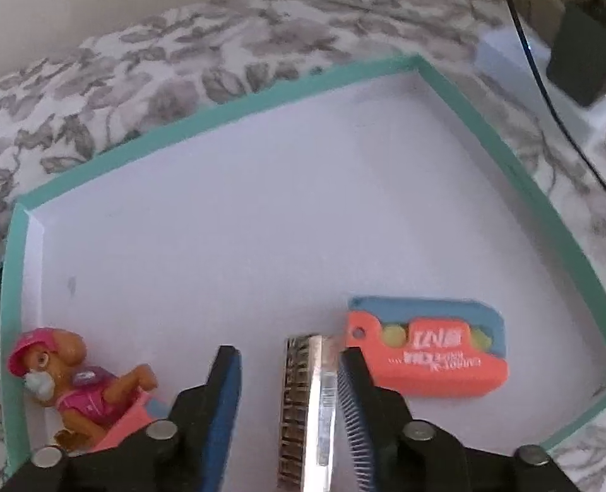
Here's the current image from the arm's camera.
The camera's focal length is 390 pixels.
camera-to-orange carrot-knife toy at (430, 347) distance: 6 inches
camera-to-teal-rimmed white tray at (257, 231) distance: 8 inches
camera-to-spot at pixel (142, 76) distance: 12 inches
